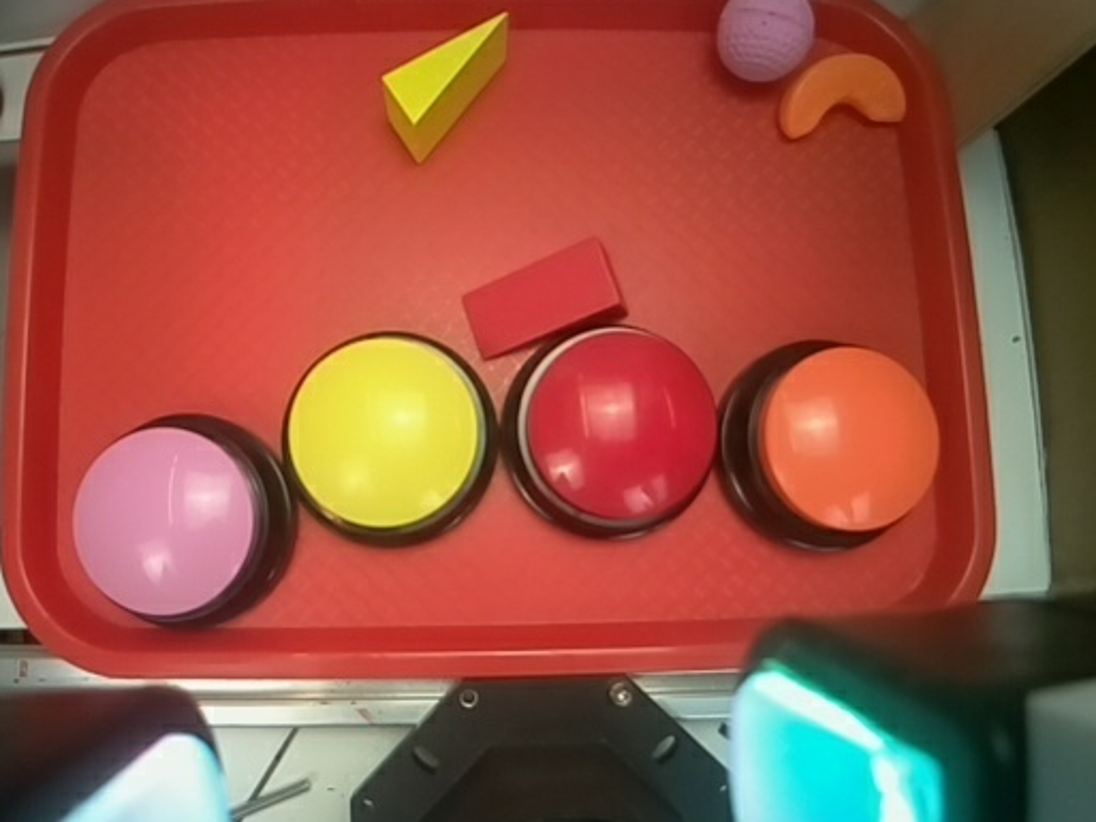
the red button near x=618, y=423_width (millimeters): 78
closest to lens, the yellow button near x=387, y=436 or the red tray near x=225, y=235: yellow button
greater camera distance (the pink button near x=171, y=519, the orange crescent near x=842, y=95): orange crescent
